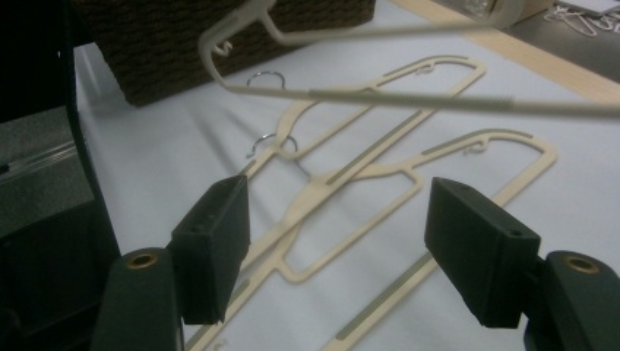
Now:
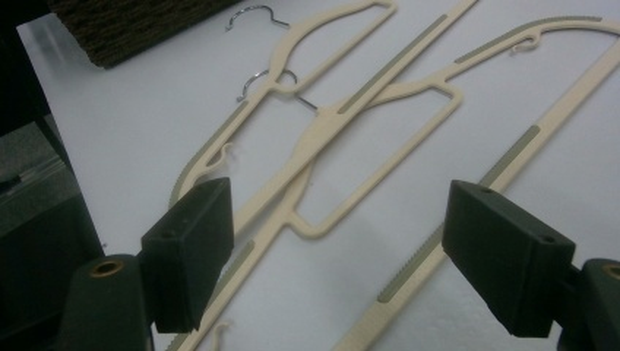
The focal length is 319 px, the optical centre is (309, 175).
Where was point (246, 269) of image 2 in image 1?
[241, 302]
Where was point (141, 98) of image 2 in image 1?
[166, 141]
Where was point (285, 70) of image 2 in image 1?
[289, 137]
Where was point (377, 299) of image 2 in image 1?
[336, 336]
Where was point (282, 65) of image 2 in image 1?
[287, 131]
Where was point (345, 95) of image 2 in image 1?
[334, 167]
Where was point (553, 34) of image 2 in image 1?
[497, 142]
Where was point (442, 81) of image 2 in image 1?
[410, 167]
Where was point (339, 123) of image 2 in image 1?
[326, 191]
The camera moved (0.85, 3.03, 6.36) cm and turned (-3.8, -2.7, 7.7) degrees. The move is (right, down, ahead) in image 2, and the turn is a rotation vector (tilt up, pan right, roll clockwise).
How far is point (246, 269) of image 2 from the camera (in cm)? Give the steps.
Match in image 1: (241, 302)
Lens distortion: small
Corrected for the turn = (241, 302) rotated by (3.8, 2.7, -7.7) degrees = (274, 284)
Disparity in x = 274 − 246 = 28 px
Pixels from centre = 274 − 309 = -35 px
Depth = (focal length × move right − pixels from centre × move ahead) / disparity = (319 × 0.85 − (-35) × 6.36) / 28 = (271.15 − (-222.6)) / 28 = 493.75 / 28 = 17.6 cm
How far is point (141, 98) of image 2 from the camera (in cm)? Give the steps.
Match in image 1: (166, 141)
Lens distortion: small
Corrected for the turn = (166, 141) rotated by (3.8, 2.7, -7.7) degrees = (178, 139)
Disparity in y = 139 − 98 = 41 px
Pixels from centre = 139 − 175 = -36 px
Depth = (focal length × move down − pixels from centre × move ahead) / disparity = (319 × 3.03 − (-36) × 6.36) / 41 = (966.57 − (-228.96)) / 41 = 1195.53 / 41 = 29.2 cm
